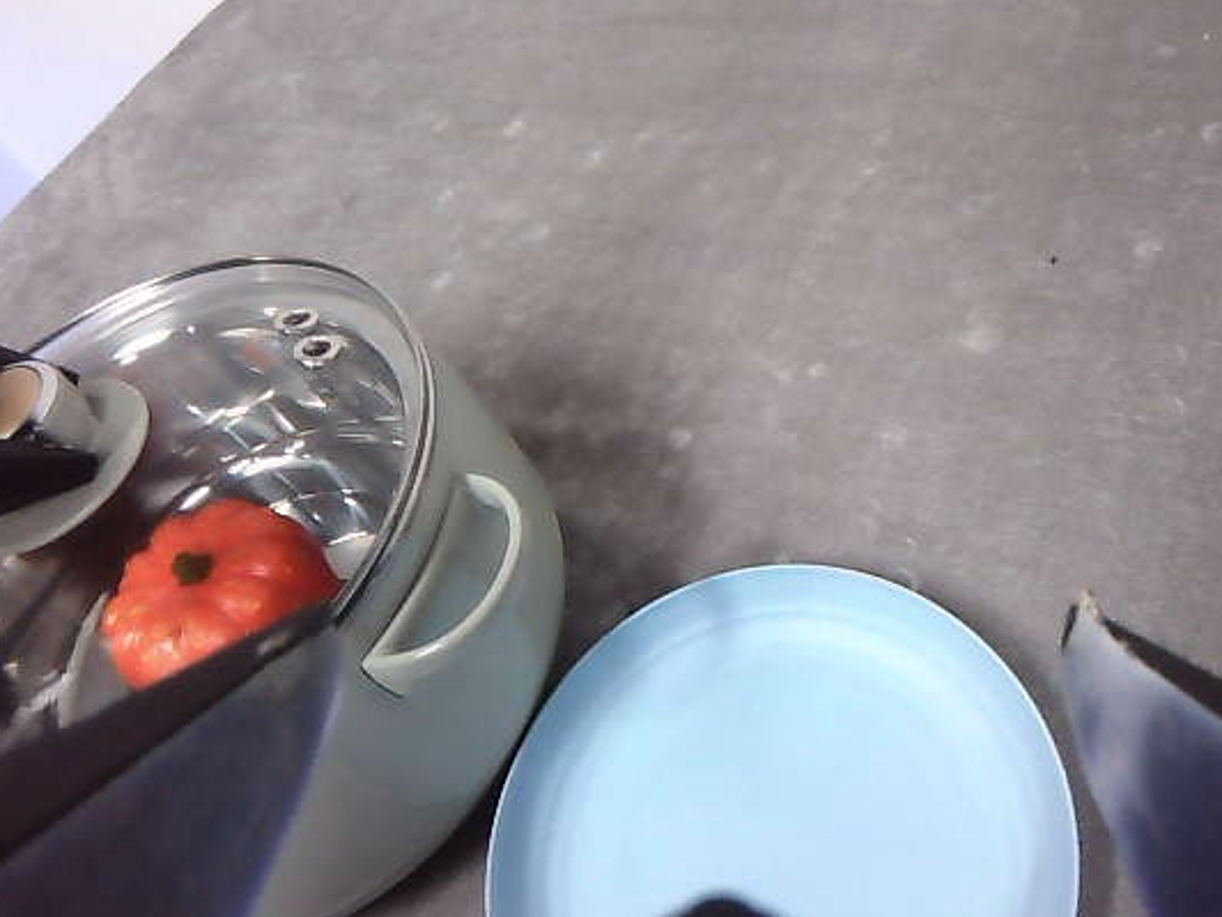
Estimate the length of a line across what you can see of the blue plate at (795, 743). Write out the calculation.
Real size: about 19.6 cm
Edges: (511, 775), (1064, 775)
Apparent size = 1064 - 511 = 553 px
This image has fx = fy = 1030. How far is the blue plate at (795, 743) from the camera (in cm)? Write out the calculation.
Distance = focal length * real size / apparent size = 1030 * 19.6 / 553 = 36.5 cm
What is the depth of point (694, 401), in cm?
49.9
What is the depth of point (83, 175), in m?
0.820
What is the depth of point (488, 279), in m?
0.599
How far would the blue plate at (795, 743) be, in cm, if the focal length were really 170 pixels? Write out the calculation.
Distance = focal length * real size / apparent size = 170 * 19.6 / 553 = 6.0 cm
